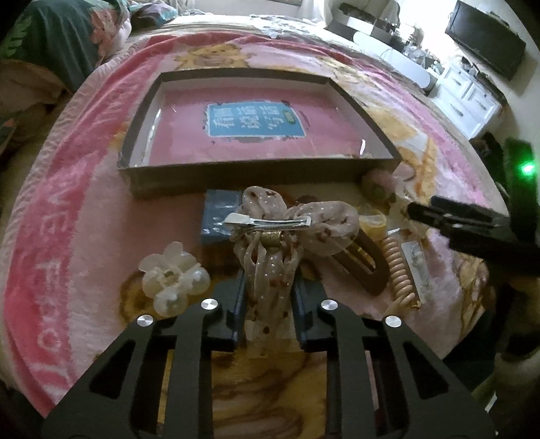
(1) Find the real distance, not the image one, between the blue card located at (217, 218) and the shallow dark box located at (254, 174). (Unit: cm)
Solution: Somewhere around 5.5 cm.
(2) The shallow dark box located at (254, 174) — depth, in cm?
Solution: It's 17.7 cm away.
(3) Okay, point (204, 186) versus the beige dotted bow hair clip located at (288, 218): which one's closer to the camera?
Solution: The beige dotted bow hair clip located at (288, 218) is nearer.
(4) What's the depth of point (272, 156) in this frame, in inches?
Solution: 8.8 in.
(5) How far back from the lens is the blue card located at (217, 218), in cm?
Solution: Its depth is about 14.6 cm.
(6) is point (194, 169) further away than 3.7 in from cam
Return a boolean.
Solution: True
